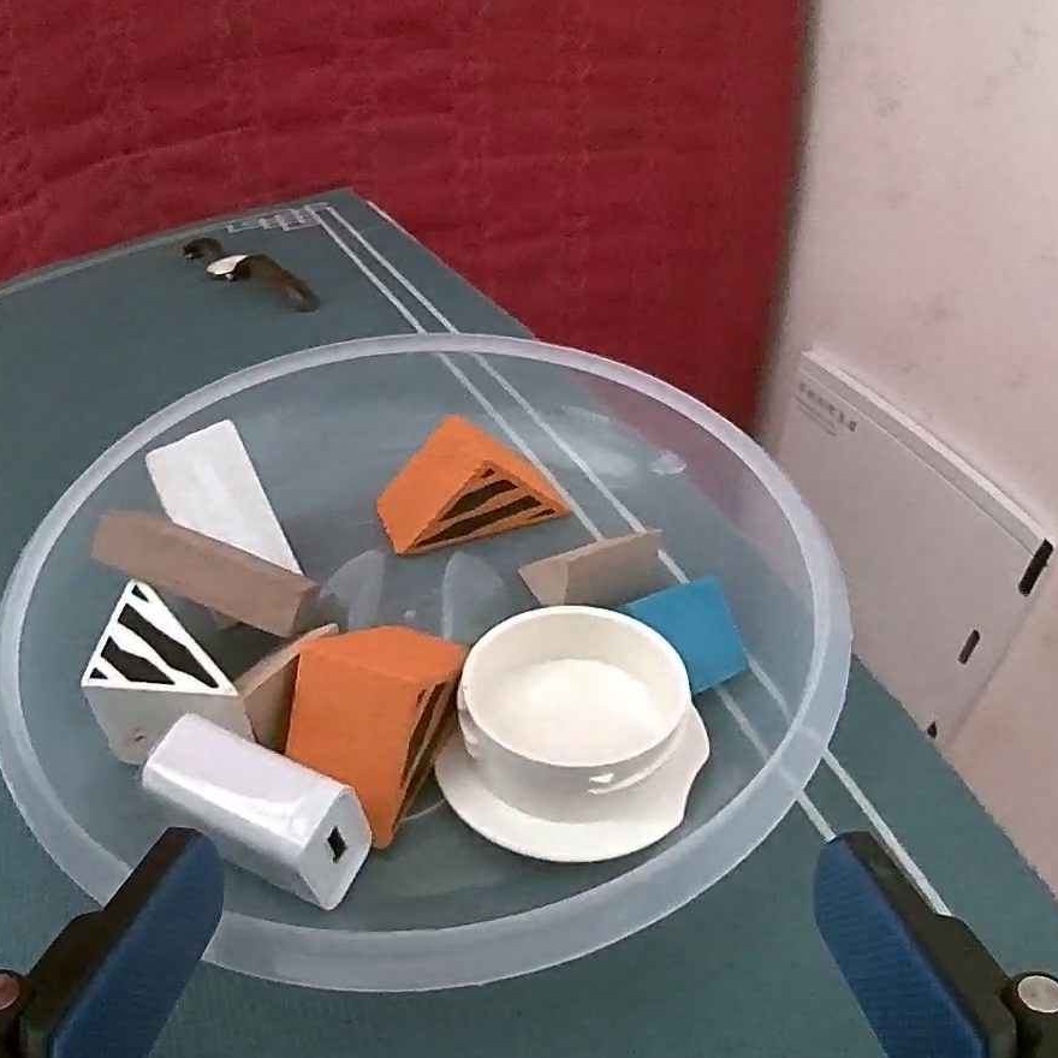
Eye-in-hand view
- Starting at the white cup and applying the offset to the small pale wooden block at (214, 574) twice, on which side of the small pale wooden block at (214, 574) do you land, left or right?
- left
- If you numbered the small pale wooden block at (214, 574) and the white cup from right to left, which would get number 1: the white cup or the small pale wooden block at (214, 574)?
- the white cup
